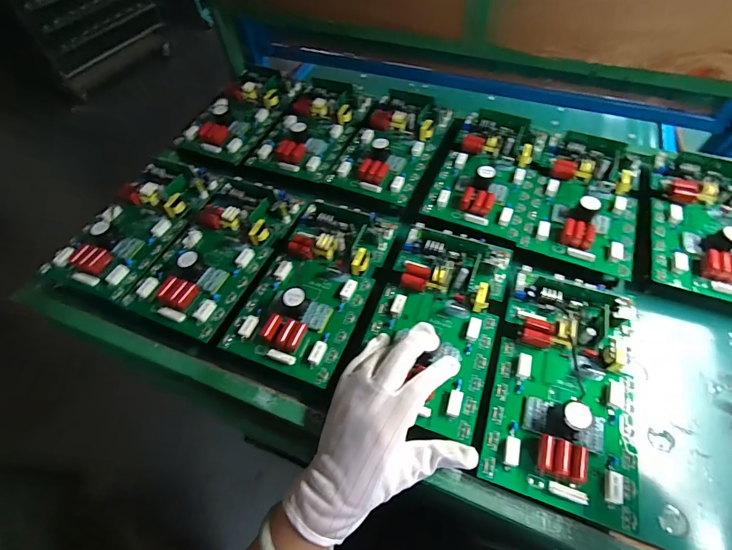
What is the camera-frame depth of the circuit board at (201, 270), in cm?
45.9
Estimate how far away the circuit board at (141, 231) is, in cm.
48.3
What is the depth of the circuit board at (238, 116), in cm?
61.0
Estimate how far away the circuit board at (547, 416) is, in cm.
34.7
